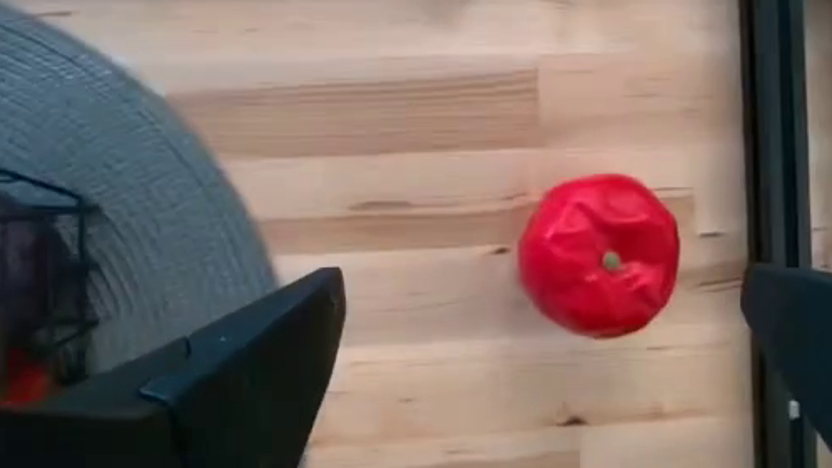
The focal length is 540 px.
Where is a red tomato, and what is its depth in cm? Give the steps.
Position in the image: (598, 243)
Endpoints: (566, 326), (637, 182)
Apparent size = √((637 − 566)² + (326 − 182)²) = 161 px
Physical size ≈ 6.5 cm
Distance from the camera = focal length × physical size / apparent size = 540 × 6.5 / 161 = 21.8 cm
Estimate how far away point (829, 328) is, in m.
0.083
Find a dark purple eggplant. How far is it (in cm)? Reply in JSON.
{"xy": [9, 253], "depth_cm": 23.2}
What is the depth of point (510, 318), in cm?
26.9
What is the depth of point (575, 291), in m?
0.213
